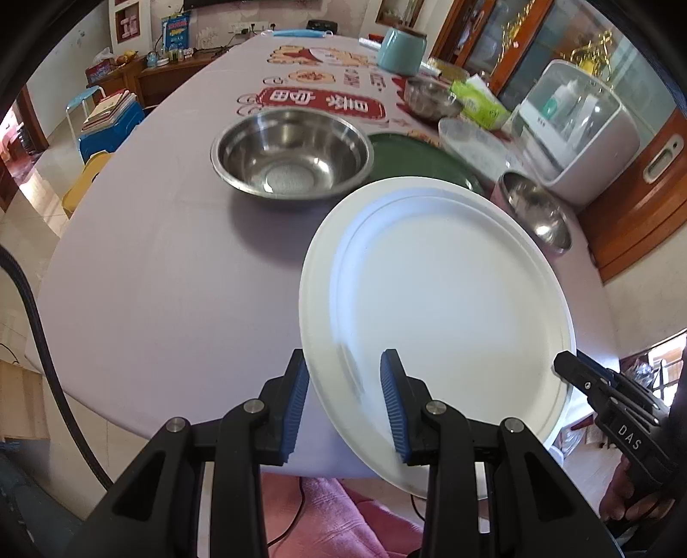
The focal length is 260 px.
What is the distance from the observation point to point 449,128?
0.362 m

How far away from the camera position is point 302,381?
105mm

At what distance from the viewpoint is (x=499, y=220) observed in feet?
0.663

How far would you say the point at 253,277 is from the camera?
216mm

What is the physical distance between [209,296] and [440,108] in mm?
432

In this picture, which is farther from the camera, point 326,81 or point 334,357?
point 326,81

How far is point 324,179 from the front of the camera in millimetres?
278

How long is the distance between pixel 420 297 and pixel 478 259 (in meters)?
0.069

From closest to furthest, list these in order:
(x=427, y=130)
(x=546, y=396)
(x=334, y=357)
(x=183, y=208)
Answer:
(x=334, y=357), (x=546, y=396), (x=183, y=208), (x=427, y=130)

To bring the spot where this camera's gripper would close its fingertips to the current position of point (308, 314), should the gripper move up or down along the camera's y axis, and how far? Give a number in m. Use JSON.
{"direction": "up", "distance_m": 0.023}

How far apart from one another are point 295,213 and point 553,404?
0.960ft

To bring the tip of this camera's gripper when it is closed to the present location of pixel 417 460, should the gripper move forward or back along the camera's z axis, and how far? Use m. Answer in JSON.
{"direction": "back", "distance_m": 0.065}

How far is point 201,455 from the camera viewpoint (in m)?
0.064

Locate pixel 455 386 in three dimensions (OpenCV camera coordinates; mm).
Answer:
(73, 62, 153)

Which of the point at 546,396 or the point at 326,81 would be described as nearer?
the point at 546,396

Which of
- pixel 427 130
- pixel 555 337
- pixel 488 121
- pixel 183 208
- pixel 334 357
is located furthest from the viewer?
pixel 488 121

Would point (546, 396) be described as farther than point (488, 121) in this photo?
No

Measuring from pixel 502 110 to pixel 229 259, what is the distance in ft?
2.080

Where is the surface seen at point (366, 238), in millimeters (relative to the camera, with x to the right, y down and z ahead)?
(16, -34, 167)

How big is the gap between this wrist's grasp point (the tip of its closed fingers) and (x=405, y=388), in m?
0.046

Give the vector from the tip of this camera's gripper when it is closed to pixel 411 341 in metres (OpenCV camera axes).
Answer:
(0.042, -0.004, 0.025)

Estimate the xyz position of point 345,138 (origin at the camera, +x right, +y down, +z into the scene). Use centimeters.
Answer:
(0.3, -17.4, 26.6)

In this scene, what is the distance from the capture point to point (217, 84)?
347 mm

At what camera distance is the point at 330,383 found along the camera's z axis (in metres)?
0.118

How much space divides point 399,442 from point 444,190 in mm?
187

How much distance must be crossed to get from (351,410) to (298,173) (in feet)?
0.828

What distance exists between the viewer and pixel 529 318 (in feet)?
0.610
